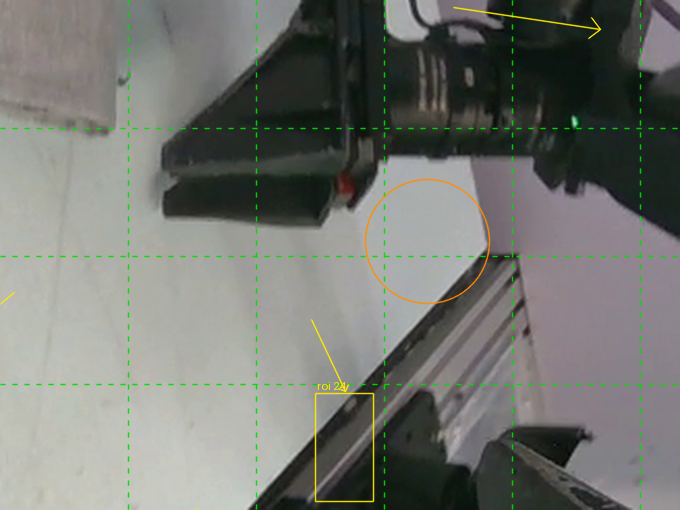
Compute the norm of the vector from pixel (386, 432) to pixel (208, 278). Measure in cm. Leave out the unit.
21.3
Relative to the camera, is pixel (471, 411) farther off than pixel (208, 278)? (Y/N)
Y.
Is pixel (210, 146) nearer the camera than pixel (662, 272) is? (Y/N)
Y.
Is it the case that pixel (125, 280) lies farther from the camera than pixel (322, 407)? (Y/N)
N.
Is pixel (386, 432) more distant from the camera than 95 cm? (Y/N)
N.
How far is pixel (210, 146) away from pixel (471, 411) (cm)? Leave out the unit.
44.7
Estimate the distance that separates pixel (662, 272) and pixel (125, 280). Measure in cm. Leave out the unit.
52.5
